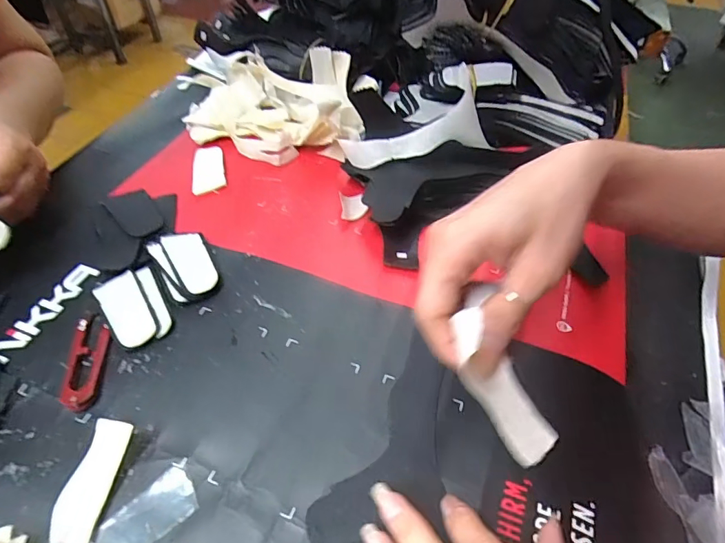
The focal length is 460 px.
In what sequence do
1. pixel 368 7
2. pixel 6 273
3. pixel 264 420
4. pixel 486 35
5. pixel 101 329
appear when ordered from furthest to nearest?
pixel 368 7, pixel 486 35, pixel 6 273, pixel 101 329, pixel 264 420

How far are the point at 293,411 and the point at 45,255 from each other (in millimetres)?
247

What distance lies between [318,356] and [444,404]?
8.8 cm

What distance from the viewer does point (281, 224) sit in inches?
15.57

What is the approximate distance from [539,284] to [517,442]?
0.252 feet

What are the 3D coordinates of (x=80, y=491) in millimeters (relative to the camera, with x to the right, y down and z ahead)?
(-152, 118, 246)

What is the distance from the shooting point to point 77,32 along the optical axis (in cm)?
215.4

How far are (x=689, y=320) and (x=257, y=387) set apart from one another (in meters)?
0.384

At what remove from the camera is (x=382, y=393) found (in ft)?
0.972

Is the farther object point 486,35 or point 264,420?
point 486,35

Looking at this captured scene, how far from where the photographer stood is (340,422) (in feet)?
0.933

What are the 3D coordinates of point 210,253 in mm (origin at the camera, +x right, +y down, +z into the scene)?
(-122, -15, 367)

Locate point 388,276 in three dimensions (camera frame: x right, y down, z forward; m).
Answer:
(0.020, 0.004, 0.363)

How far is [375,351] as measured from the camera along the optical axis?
0.316 metres

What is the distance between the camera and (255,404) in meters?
0.291

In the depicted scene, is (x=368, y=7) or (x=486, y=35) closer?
(x=486, y=35)

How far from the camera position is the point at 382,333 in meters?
0.325

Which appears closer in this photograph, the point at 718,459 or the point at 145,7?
the point at 718,459

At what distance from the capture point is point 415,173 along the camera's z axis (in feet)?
1.290

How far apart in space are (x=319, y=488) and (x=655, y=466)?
22.1cm

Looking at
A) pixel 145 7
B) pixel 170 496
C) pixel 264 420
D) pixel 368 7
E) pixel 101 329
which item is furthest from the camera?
pixel 145 7

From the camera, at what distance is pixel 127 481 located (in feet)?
0.845

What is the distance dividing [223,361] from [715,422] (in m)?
0.377
